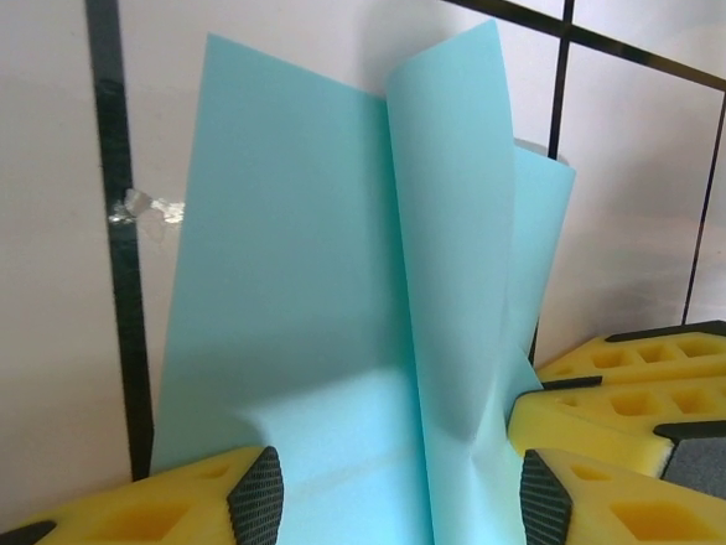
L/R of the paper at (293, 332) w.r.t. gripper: left
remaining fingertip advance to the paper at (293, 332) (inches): 0.4
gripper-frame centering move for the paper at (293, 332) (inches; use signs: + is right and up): [-0.8, 1.0]
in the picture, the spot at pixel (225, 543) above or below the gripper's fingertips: below
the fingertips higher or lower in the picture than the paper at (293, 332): lower
